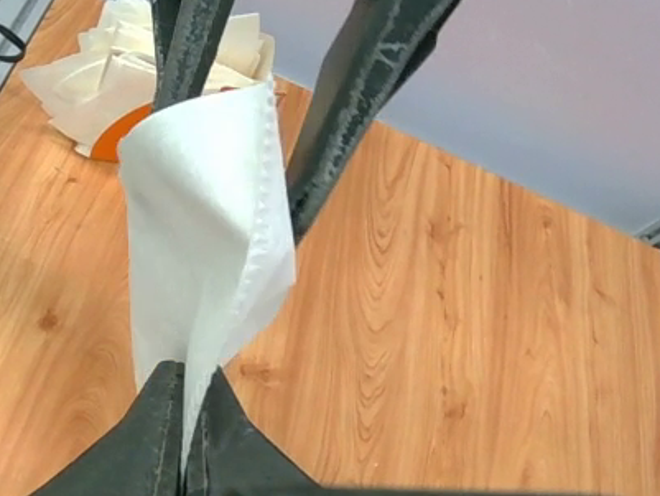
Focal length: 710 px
Q: How far apart, point to point, are the surface at (568, 56) and the surface at (542, 28)? [cm] Tell me briefly.
A: Close to 4.2 centimetres.
Q: please estimate depth for the surface at (568, 56)
[cm] Tell me briefly.
A: Depth: 74.7 centimetres.
Q: How far is the surface at (208, 361) to the surface at (492, 233)? [cm] Tell me briefly.
A: About 68.3 centimetres, straight-line.
